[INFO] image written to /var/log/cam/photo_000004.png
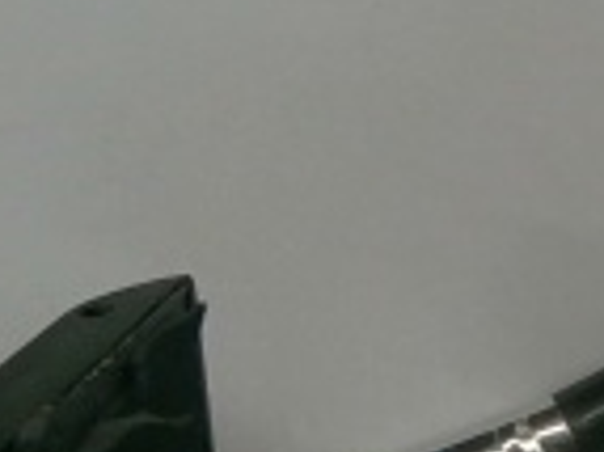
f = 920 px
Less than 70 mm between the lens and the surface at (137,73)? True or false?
false
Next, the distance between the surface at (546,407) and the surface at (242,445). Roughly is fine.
approx. 47 mm
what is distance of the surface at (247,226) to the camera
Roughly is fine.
approx. 155 mm
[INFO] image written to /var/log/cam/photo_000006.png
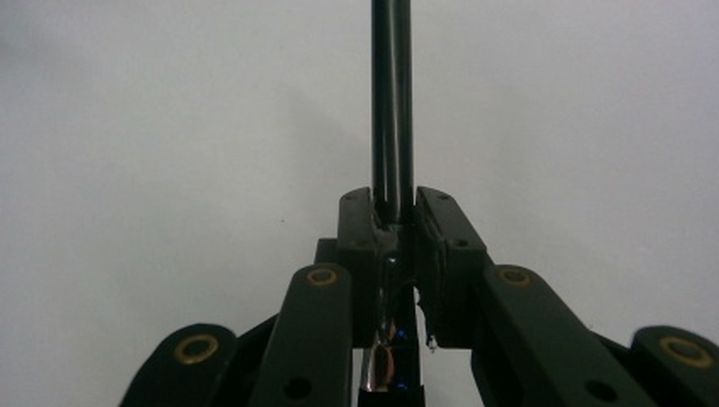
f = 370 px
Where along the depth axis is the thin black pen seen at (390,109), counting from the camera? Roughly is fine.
approx. 93 mm
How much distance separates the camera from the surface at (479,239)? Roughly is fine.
approx. 80 mm
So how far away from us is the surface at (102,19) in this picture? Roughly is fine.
approx. 228 mm
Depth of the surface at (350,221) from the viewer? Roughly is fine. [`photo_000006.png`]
approx. 88 mm
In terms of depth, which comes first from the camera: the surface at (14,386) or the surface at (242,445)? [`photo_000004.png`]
the surface at (14,386)
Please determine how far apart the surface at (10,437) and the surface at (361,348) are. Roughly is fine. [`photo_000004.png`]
approx. 79 mm
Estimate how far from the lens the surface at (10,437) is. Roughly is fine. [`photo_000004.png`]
approx. 72 mm
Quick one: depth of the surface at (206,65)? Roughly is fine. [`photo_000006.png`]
approx. 211 mm
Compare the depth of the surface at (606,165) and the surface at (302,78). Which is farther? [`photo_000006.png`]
the surface at (302,78)
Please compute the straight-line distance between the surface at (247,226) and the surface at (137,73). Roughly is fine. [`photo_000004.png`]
approx. 34 mm
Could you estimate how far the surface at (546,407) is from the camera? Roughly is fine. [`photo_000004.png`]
approx. 128 mm
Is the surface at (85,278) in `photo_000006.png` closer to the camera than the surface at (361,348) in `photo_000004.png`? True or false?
false
